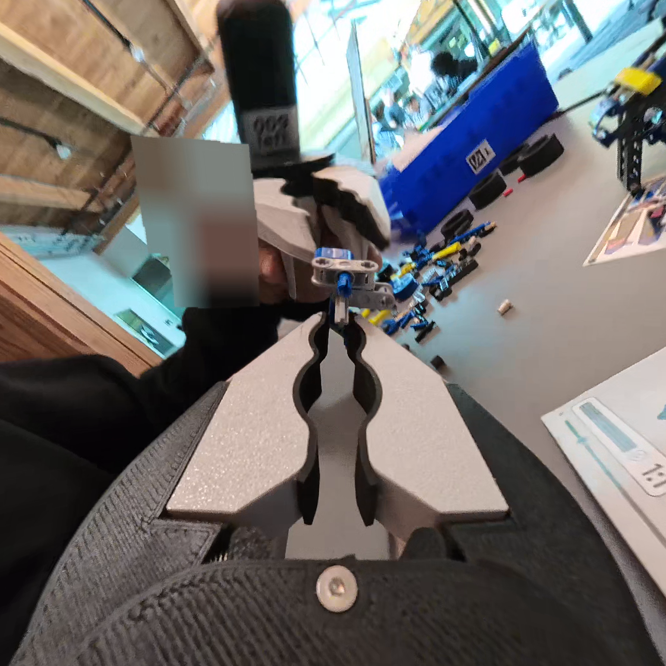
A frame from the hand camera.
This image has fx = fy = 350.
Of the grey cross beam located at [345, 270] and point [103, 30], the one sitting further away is point [103, 30].
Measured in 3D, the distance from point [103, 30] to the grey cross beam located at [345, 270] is 4.659 m.
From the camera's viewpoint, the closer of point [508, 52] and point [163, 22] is point [508, 52].
